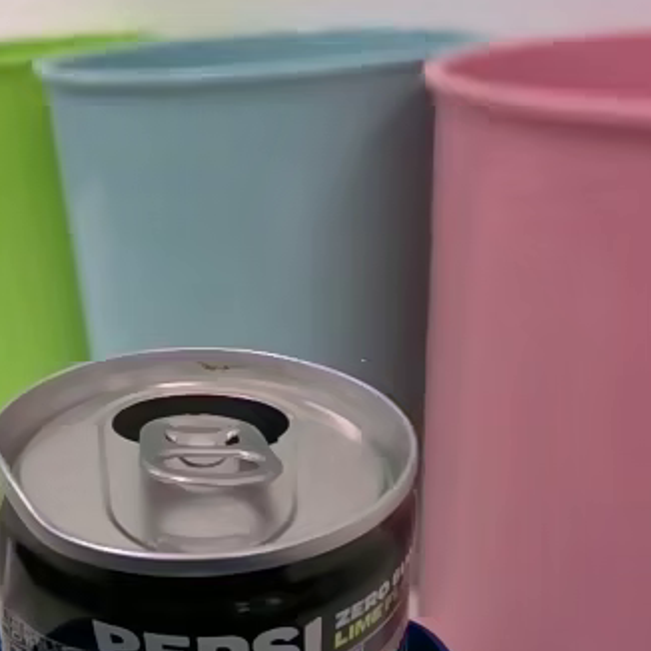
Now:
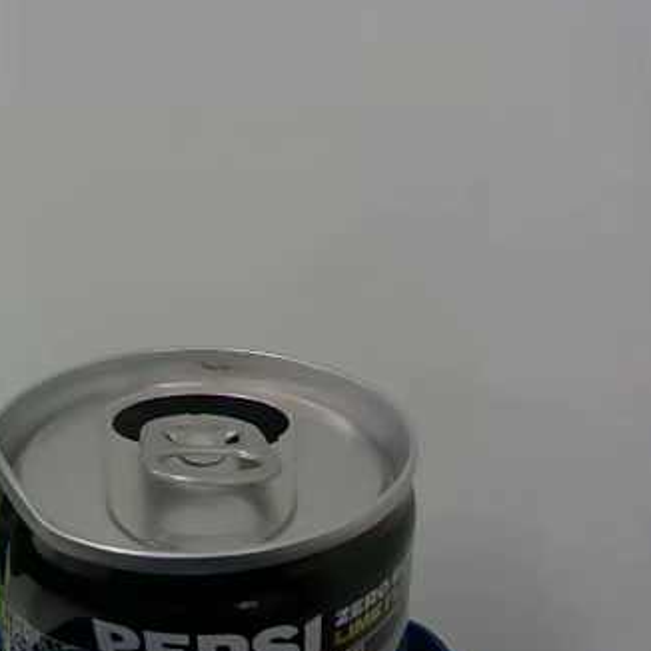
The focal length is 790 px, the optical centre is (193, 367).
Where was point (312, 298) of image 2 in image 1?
out of view
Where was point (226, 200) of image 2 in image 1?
out of view
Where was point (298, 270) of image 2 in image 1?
out of view
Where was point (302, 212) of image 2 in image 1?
out of view
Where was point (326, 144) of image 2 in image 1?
out of view
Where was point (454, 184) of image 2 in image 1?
out of view
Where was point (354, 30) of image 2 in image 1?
out of view
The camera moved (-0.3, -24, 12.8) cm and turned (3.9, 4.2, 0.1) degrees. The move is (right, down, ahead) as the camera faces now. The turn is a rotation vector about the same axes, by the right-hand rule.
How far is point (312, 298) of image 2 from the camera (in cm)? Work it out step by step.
In image 1: out of view, so can't triangulate
Depth by eye ≈ 21.5 cm
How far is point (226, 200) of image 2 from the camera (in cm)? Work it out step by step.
In image 1: out of view, so can't triangulate
Depth by eye ≈ 22.2 cm
